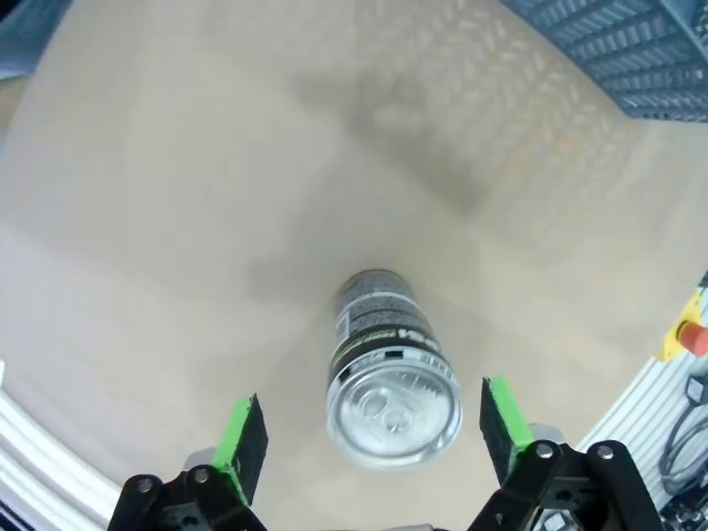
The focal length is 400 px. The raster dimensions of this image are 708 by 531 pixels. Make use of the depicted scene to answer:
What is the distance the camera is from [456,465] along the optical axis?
32.7 centimetres

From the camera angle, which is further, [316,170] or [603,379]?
[603,379]

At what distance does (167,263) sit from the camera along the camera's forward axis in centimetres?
26.8

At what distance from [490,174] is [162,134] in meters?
0.230

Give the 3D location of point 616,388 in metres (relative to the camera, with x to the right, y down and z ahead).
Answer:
(0.238, 0.096, 0.313)

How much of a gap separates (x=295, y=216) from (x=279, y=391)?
5.34 inches

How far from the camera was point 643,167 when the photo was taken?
25.7 centimetres

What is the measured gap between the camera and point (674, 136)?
0.249 meters

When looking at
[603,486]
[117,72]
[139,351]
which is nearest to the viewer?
[603,486]

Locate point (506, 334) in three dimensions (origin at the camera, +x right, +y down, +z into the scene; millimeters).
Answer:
(111, 37, 292)

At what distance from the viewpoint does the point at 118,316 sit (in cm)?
27.9

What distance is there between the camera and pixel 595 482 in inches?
3.31

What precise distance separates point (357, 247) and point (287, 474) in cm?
21.0

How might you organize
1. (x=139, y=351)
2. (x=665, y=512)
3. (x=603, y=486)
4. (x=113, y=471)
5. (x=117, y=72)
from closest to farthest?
(x=603, y=486)
(x=117, y=72)
(x=139, y=351)
(x=113, y=471)
(x=665, y=512)

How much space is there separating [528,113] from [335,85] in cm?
13.4

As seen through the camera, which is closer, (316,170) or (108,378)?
(316,170)

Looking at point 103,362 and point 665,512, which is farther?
point 665,512

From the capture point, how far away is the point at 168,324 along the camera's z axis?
0.282 m

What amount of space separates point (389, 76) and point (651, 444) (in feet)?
2.197

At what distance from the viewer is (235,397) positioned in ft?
0.986

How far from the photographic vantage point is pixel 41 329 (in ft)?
0.917

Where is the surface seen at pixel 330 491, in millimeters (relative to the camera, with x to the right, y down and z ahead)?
(-29, 187, 331)

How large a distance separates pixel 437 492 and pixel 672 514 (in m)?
0.675
